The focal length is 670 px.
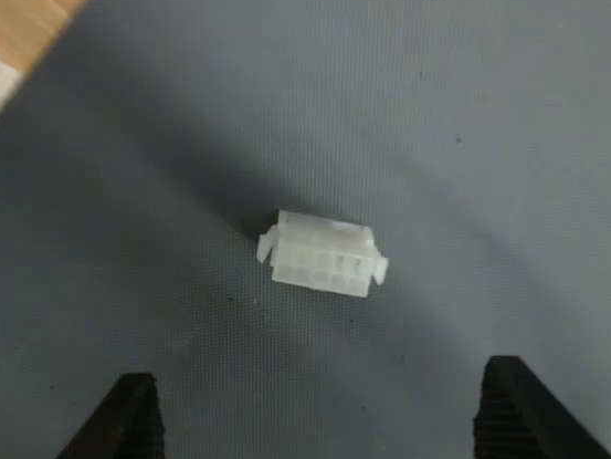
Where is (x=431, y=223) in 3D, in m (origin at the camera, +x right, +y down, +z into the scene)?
(0.033, -0.001, 0.177)

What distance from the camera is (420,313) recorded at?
0.603 feet

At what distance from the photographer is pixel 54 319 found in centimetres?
19.0

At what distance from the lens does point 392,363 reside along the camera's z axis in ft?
0.617

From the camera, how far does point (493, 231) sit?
0.177m

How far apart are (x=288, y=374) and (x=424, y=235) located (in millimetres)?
55

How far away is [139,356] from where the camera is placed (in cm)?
19.1

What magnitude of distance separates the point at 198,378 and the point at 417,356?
0.062m

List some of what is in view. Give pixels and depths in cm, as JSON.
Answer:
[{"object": "white terminal", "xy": [322, 256], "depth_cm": 15.6}]

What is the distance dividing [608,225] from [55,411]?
0.531ft

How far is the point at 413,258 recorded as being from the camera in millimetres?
180

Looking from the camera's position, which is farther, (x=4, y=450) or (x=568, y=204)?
(x=4, y=450)

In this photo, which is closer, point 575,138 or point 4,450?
point 575,138

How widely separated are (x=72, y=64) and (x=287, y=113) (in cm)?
5.6

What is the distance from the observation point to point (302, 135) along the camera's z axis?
17.3cm

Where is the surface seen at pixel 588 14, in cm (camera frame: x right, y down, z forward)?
(6.8, -5.1, 16.3)

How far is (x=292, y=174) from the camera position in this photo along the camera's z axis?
0.576 feet
